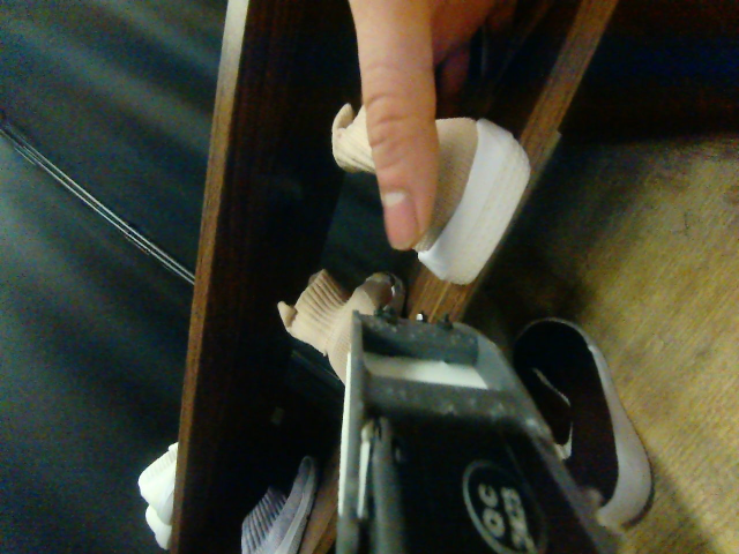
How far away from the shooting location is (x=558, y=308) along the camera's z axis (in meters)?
0.247

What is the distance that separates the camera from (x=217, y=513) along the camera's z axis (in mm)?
337

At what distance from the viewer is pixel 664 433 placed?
148 millimetres

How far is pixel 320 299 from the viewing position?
0.228m

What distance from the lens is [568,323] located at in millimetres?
229
